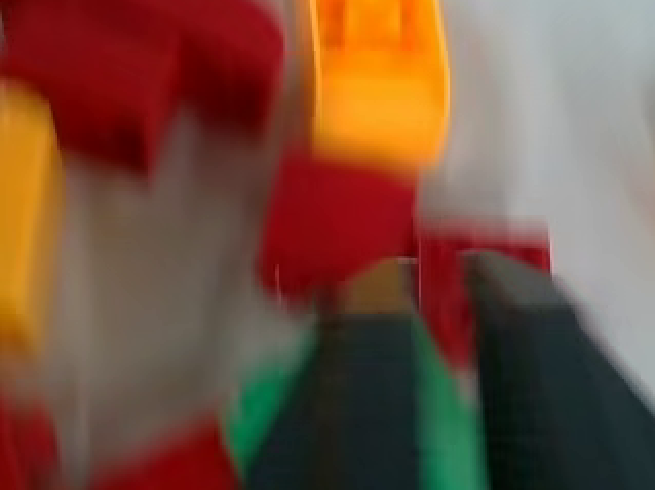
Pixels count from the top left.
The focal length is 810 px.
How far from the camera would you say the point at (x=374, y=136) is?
That's 17.5 cm.

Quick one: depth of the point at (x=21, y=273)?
About 14.0 cm.

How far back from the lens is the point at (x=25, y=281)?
Estimated at 14.2 cm.

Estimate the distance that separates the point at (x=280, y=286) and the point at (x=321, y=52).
5.0 cm

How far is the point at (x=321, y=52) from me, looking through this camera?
It's roughly 17.2 cm from the lens.

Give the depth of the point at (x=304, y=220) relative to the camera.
Depth: 16.7 cm.

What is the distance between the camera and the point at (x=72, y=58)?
Close to 15.3 cm.

